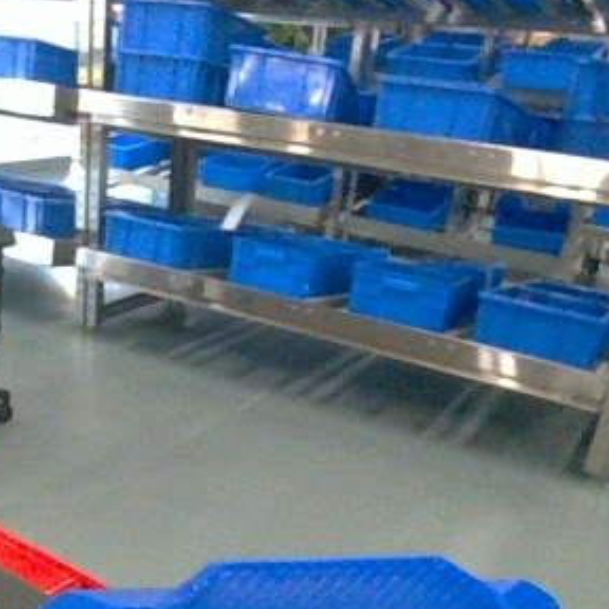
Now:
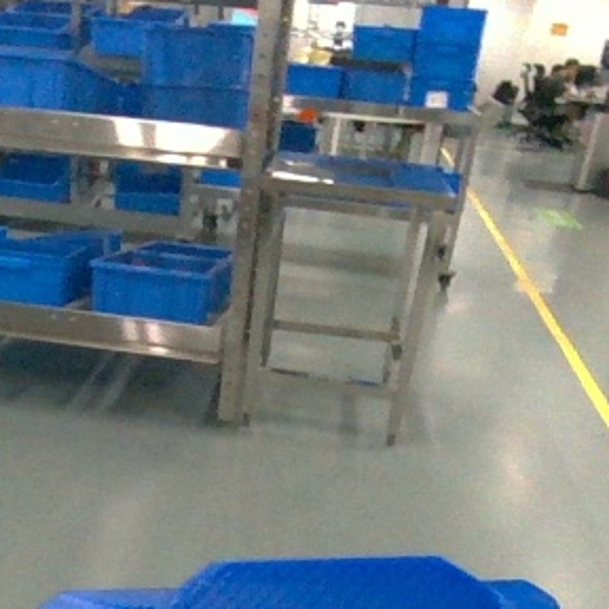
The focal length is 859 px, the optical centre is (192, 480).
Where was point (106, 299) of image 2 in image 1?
[490, 331]
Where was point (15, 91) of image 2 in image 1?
[436, 122]
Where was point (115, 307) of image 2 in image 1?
[497, 340]
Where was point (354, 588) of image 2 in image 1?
on the gripper
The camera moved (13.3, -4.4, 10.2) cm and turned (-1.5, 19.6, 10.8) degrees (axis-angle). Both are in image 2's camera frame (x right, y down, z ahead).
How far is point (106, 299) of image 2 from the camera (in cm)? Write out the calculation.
Same point in image 1: (490, 331)
Lens distortion: small
Corrected for the turn = (490, 331) rotated by (1.5, -19.6, -10.8) degrees = (154, 292)
Parallax in x = 154 - 106 = 48 px
Pixels from centre = 154 - 192 = -38 px
Depth = (focal length × move right - pixels from centre × move ahead) / parallax = (859 × 13.3 - (-38) × 10.2) / 48 = (11424.7 - (-387.6)) / 48 = 11812.3 / 48 = 246.1 cm
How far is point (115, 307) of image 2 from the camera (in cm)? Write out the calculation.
Same point in image 1: (497, 340)
Lens distortion: small
Corrected for the turn = (497, 340) rotated by (1.5, -19.6, -10.8) degrees = (162, 300)
Parallax in x = 162 - 115 = 47 px
Pixels from centre = 162 - 192 = -30 px
Depth = (focal length × move right - pixels from centre × move ahead) / parallax = (859 × 13.3 - (-30) × 10.2) / 47 = (11424.7 - (-306)) / 47 = 11730.7 / 47 = 249.6 cm
